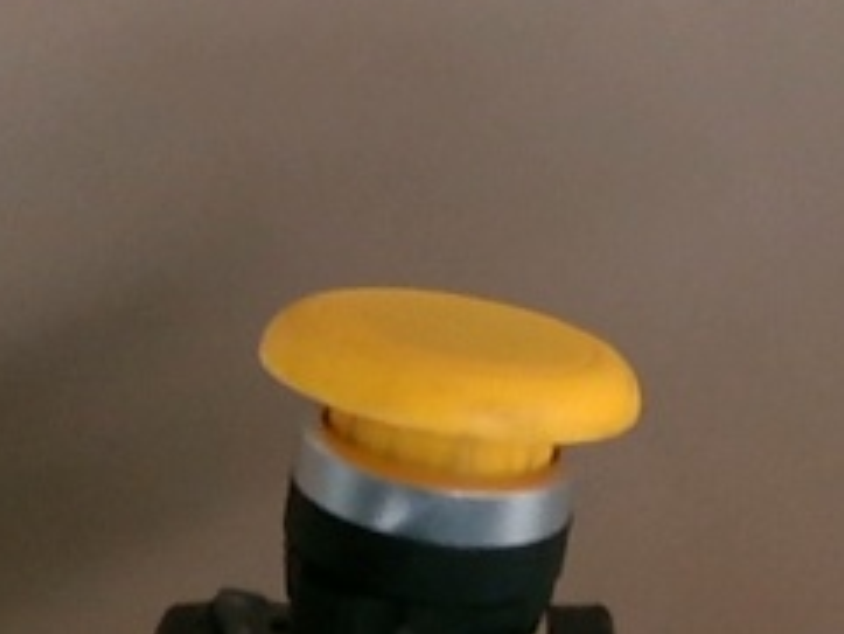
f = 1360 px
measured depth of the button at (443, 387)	13.5 cm
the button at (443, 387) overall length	3.9 cm
